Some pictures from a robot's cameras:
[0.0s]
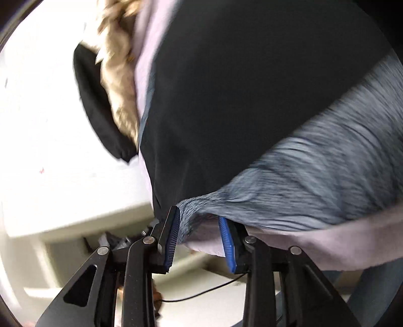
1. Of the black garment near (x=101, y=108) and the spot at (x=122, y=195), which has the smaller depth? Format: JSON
{"value": "black garment near (x=101, y=108)"}
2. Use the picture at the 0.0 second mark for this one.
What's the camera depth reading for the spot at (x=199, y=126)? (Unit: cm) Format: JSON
{"value_cm": 15}
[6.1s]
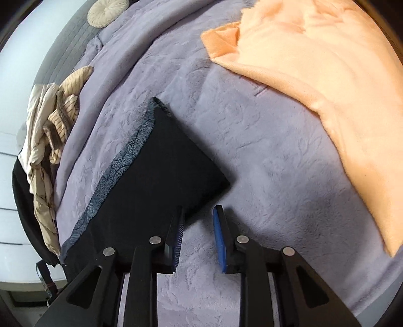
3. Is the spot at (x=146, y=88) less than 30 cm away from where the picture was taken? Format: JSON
{"value": true}
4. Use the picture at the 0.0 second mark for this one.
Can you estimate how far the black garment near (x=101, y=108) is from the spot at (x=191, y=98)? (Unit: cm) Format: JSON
{"value_cm": 49}
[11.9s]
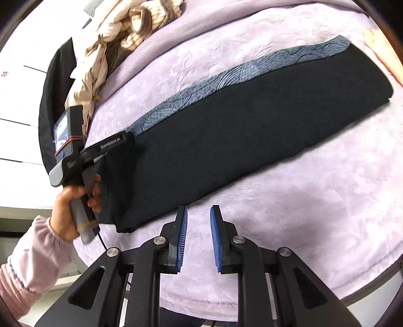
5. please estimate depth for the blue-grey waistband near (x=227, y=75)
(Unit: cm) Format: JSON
{"value_cm": 21}
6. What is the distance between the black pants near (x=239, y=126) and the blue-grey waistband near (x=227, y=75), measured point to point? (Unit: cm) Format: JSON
{"value_cm": 9}
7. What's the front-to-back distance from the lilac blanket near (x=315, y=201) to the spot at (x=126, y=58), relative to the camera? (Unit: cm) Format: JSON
{"value_cm": 21}
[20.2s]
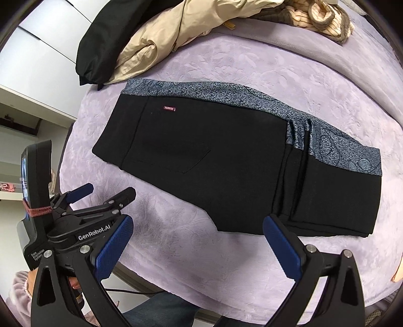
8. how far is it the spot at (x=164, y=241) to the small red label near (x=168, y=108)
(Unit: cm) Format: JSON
{"value_cm": 24}
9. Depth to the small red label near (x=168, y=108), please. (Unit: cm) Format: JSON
{"value_cm": 27}
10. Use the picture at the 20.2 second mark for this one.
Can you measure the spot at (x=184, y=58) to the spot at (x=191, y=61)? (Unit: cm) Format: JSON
{"value_cm": 2}
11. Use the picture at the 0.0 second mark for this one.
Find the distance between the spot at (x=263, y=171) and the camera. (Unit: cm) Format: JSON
{"value_cm": 11}
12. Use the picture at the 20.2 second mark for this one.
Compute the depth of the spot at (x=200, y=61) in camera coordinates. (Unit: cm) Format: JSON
{"value_cm": 27}
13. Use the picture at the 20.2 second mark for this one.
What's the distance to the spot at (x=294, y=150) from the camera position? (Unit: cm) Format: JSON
{"value_cm": 20}
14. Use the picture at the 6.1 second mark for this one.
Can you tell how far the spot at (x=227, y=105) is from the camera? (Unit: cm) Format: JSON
{"value_cm": 14}
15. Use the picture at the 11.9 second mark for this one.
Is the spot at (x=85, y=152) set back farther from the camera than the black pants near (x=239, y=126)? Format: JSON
{"value": false}
